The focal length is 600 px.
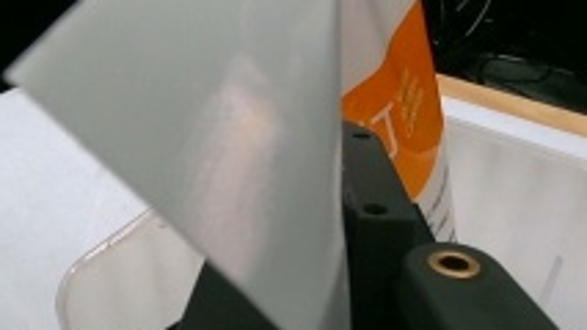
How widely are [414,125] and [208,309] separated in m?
0.076

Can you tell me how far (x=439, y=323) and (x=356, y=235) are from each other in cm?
1.8

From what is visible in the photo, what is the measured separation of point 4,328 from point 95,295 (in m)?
0.117

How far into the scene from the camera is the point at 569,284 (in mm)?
200

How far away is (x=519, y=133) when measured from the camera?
351mm

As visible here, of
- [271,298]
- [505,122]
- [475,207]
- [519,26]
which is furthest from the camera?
[519,26]

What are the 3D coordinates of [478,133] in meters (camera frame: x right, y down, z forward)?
(0.060, -0.010, 0.199)

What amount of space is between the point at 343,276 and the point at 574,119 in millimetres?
368

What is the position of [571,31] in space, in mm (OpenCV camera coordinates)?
(757, -365, 1652)

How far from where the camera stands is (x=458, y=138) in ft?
0.665

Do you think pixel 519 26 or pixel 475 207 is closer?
pixel 475 207

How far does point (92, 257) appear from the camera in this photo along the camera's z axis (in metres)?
0.151

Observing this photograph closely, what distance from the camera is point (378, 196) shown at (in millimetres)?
85

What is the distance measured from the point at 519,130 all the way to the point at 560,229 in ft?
0.567

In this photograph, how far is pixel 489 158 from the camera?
0.199 m

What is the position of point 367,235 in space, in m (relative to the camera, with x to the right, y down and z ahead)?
(0.010, 0.009, 0.079)

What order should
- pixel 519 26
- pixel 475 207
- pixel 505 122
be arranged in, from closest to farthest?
pixel 475 207
pixel 505 122
pixel 519 26

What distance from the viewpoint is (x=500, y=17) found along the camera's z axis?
1.862 meters

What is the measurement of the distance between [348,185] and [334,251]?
0.014 meters

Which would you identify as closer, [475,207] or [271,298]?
[271,298]

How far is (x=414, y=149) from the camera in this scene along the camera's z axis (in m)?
0.131

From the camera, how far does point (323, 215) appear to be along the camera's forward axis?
74mm
